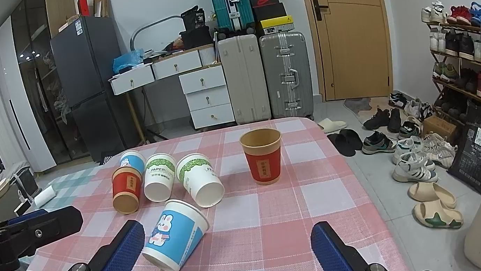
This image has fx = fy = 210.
the red cup near (267, 169) measured width - 6.0 centimeters
range to the red cup near (267, 169) - 36.5 centimeters
the red cup near (267, 169) estimated length - 10.3 centimeters
